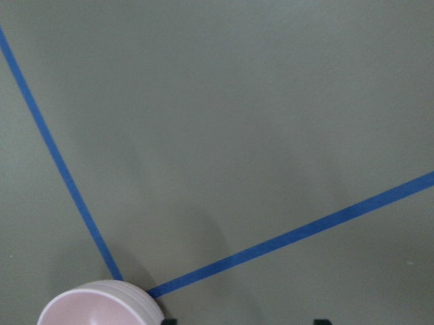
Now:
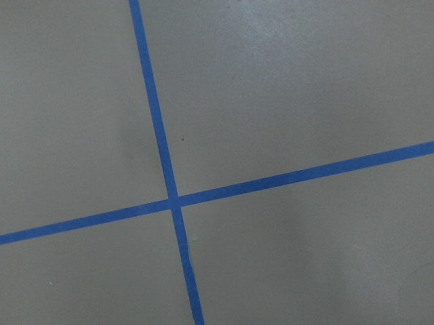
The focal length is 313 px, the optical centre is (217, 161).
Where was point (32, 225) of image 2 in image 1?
[364, 196]
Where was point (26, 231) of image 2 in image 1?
[355, 207]
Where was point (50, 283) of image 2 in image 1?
[409, 265]
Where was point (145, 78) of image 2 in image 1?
out of view
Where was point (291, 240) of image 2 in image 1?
out of view
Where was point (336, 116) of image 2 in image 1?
out of view
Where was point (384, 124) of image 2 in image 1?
out of view
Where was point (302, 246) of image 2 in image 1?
out of view
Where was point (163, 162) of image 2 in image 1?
out of view
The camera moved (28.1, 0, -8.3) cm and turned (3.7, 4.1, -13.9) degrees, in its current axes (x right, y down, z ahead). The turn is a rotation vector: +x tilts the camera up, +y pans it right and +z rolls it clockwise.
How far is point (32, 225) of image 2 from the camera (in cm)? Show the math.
Same point in image 1: (364, 196)
Lens distortion: small
Corrected for the turn = (364, 196) rotated by (-3.7, -4.1, 13.9) degrees = (325, 246)
Disparity in x = 325 - 32 = 293 px
Pixels from centre = 325 - 217 = 108 px
Depth = (focal length · move right - pixels from centre · move ahead) / disparity = (313 · 28.1 - 108 · (-8.3)) / 293 = (8795.3 - (-896.4)) / 293 = 9691.7 / 293 = 33.1 cm
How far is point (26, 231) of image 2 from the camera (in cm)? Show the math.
Same point in image 1: (355, 207)
Lens distortion: small
Corrected for the turn = (355, 207) rotated by (-3.7, -4.1, 13.9) degrees = (314, 255)
Disparity in x = 314 - 26 = 288 px
Pixels from centre = 314 - 217 = 97 px
Depth = (focal length · move right - pixels from centre · move ahead) / disparity = (313 · 28.1 - 97 · (-8.3)) / 288 = (8795.3 - (-805.1)) / 288 = 9600.4 / 288 = 33.3 cm
